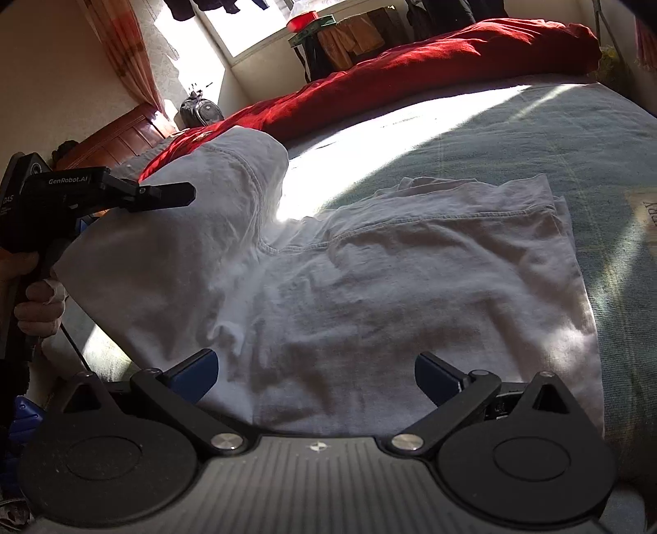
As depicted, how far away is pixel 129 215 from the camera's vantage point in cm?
19.6

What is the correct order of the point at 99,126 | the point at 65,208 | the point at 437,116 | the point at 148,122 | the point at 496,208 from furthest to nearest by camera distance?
the point at 148,122, the point at 99,126, the point at 437,116, the point at 496,208, the point at 65,208

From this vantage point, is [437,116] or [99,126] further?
[99,126]

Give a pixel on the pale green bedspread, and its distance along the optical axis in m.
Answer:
(534, 136), 0.303 m

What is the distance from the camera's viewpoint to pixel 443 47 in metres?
0.561

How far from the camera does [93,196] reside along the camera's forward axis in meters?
0.156

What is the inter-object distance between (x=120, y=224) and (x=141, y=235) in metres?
0.020

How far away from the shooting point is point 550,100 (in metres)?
0.357

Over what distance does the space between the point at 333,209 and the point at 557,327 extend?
280 millimetres

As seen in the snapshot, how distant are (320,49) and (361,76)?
127.9cm

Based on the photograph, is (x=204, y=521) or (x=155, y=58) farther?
(x=155, y=58)

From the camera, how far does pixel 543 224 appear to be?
0.193m

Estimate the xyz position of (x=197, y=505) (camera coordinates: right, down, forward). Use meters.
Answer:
(-0.020, 0.037, 0.038)

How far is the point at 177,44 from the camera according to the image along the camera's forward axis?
1.744 meters

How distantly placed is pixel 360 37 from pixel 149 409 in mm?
2013

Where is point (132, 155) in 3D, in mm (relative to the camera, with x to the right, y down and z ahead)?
(-1052, -717, 1387)

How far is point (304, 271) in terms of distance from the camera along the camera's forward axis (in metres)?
0.293

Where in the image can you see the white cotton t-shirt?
(369, 296)

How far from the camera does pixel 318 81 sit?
1035 mm
